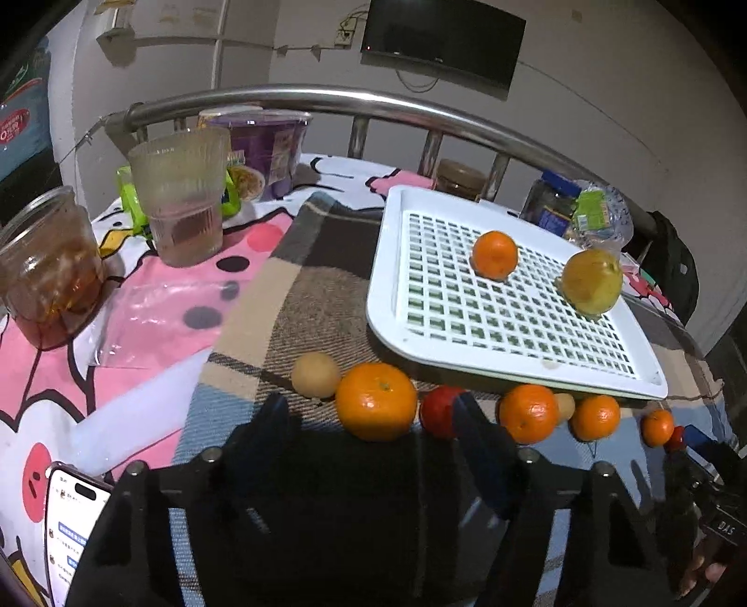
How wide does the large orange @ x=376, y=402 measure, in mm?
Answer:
40 millimetres
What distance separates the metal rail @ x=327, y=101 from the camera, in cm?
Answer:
40.8 centimetres
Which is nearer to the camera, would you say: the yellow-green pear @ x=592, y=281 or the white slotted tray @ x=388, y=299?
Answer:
The white slotted tray
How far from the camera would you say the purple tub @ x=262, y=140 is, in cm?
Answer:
24.8 centimetres
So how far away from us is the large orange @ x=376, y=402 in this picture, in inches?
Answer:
5.0 inches
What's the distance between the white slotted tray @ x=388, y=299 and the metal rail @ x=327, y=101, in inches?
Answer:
18.4 inches
